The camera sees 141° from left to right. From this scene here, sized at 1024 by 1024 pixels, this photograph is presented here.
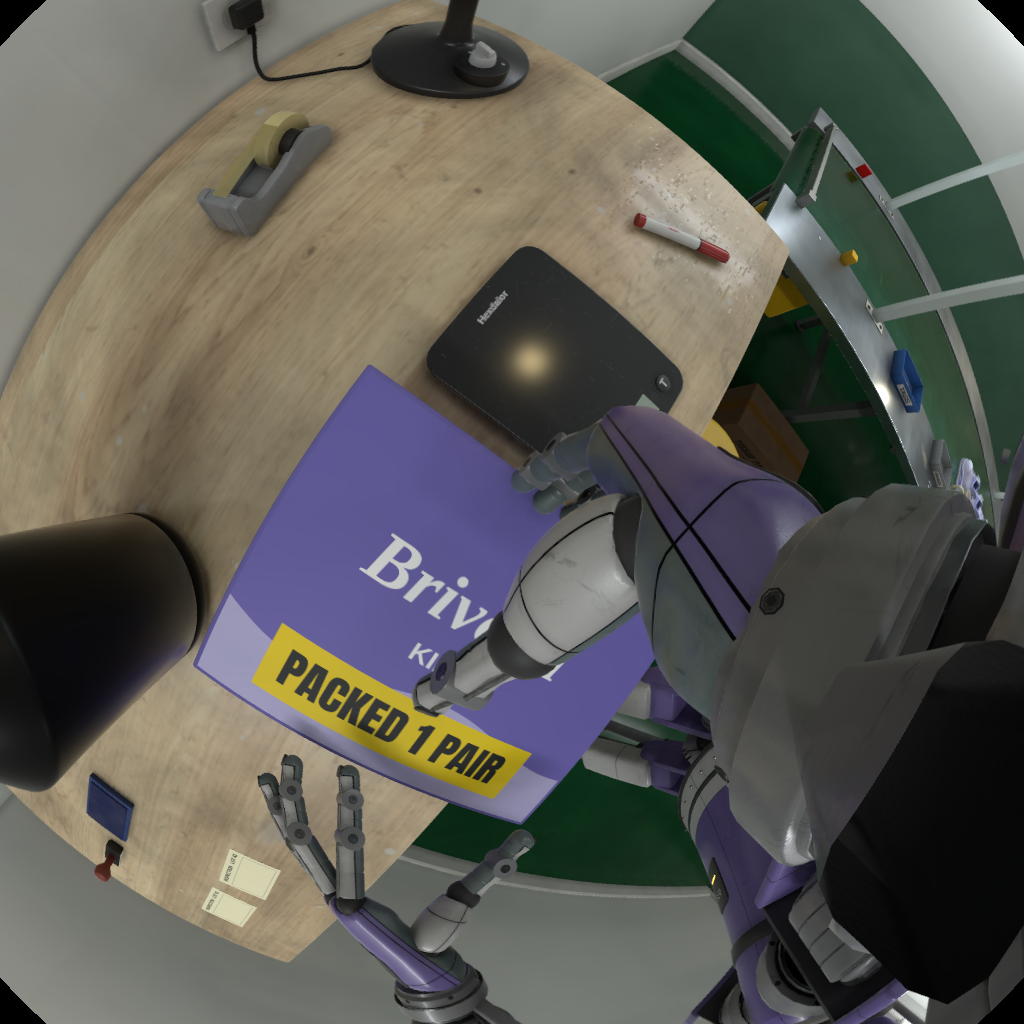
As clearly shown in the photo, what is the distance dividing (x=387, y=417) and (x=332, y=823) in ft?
1.507

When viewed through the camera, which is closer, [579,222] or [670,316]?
[579,222]

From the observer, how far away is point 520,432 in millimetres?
360

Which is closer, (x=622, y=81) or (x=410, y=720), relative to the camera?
(x=410, y=720)

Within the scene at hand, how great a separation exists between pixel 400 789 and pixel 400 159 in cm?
68.1

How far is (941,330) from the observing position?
892 mm

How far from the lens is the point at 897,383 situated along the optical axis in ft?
2.407

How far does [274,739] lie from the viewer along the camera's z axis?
1.115 ft

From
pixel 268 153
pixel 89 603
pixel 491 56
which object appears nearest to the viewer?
pixel 89 603

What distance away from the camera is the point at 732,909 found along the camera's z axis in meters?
0.268

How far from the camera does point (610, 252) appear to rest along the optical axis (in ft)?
1.265

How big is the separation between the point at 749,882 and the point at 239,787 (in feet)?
1.902

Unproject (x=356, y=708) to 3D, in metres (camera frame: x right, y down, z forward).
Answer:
(-0.102, 0.129, 0.240)

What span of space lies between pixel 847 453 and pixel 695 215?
81.06 inches

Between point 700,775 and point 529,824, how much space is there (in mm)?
1378

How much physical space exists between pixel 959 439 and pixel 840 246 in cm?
106.5

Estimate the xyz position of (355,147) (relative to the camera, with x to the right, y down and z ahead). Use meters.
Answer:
(-0.169, -0.393, 0.305)

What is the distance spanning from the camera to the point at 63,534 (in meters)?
0.159

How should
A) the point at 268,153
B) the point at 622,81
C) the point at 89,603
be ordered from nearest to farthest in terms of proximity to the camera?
the point at 89,603
the point at 268,153
the point at 622,81

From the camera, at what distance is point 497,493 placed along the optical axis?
251mm

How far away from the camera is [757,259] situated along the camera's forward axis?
440 millimetres

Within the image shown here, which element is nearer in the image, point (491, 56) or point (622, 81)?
point (491, 56)

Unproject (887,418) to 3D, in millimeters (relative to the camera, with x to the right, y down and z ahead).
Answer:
(981, -244, 758)
